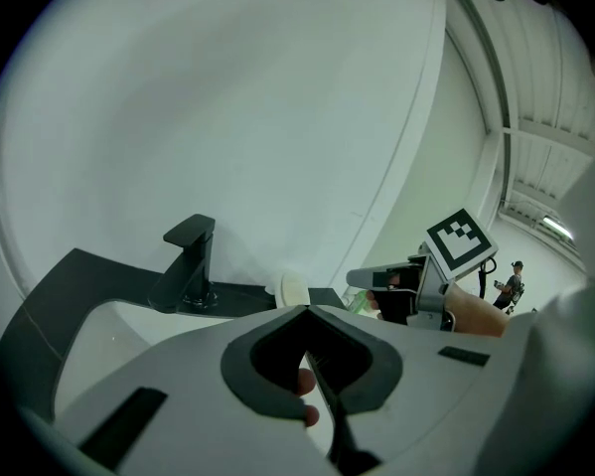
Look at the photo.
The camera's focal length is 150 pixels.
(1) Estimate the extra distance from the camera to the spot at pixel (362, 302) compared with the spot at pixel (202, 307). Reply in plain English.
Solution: Around 50.6cm deeper.
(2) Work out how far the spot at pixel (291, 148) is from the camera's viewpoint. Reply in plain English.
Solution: Maybe 25.6cm.
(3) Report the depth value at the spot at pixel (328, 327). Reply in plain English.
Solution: It's roughly 7.8cm from the lens.
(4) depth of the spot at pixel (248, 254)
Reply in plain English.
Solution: Depth: 33.4cm.
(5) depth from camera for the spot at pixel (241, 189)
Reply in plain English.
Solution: The camera is 26.5cm from the spot at pixel (241, 189).
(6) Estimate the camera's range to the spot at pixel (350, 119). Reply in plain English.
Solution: 25.4cm from the camera.
